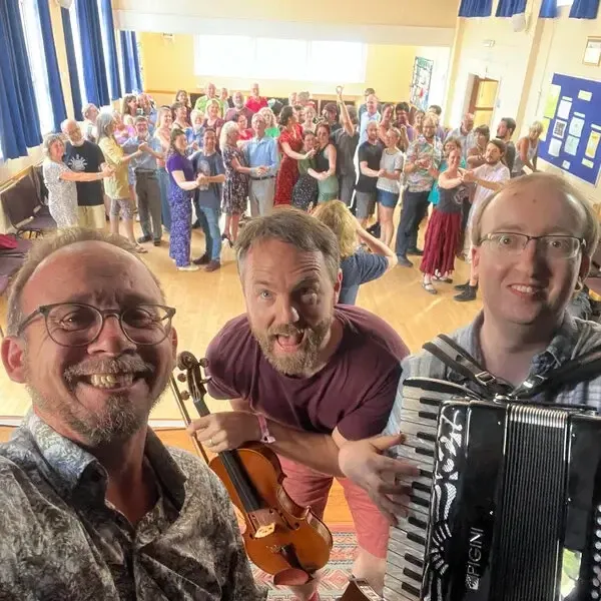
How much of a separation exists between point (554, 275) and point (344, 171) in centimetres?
523

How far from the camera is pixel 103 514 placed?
103 centimetres

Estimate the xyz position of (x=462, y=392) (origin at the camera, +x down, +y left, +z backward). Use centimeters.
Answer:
(22, -39, -134)

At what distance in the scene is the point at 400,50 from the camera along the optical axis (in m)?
14.5

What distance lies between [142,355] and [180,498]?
13.9 inches

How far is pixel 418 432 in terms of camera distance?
136 cm

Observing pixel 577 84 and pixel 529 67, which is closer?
pixel 577 84

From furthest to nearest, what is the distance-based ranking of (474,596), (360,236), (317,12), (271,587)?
(317,12)
(360,236)
(271,587)
(474,596)

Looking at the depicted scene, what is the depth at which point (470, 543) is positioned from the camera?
1252 mm

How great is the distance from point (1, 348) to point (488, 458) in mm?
1063

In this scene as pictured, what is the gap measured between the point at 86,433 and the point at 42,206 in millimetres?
5828

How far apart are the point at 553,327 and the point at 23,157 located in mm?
6747

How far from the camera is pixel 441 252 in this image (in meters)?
5.80

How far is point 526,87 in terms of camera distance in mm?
7812

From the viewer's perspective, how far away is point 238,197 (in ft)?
20.0

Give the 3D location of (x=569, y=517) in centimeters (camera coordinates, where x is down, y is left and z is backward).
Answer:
(47, -58, -119)

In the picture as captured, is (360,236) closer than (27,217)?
Yes

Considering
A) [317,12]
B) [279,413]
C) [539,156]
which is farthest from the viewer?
[317,12]

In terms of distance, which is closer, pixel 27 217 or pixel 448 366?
pixel 448 366

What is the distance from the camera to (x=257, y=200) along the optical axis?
20.5ft

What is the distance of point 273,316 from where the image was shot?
168cm

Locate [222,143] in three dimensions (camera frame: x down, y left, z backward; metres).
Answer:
(-1.65, 0.82, -5.83)

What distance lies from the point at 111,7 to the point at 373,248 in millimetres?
9288
